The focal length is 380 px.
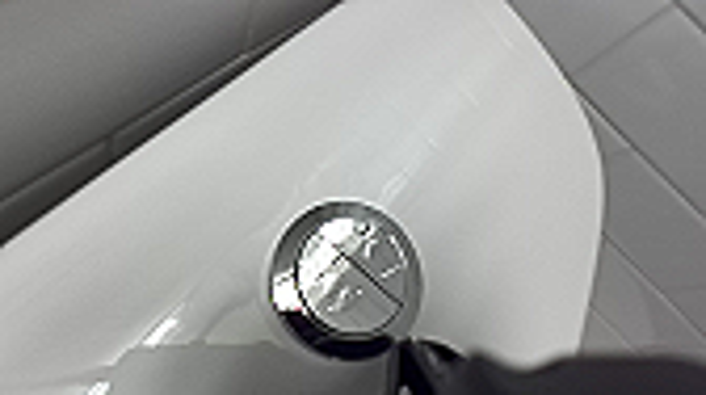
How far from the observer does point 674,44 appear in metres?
0.252

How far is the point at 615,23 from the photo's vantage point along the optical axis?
0.266m

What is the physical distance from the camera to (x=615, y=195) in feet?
1.123

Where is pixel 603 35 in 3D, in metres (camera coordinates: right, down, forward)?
(0.189, -0.128, 0.275)

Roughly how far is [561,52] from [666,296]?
0.271m

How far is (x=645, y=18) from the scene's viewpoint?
10.00 inches

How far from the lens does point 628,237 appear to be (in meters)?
0.361

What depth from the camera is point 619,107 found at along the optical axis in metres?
0.296

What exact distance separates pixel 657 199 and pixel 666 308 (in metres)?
0.141

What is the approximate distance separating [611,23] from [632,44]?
0.84 inches

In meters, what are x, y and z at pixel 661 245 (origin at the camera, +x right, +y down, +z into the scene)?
(0.291, 0.035, 0.344)

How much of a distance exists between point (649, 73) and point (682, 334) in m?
0.290

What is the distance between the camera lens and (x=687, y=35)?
246mm

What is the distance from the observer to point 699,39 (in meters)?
0.244

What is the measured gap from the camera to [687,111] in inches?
10.65

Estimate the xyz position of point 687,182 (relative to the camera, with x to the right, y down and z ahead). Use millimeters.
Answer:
(273, -20, 299)
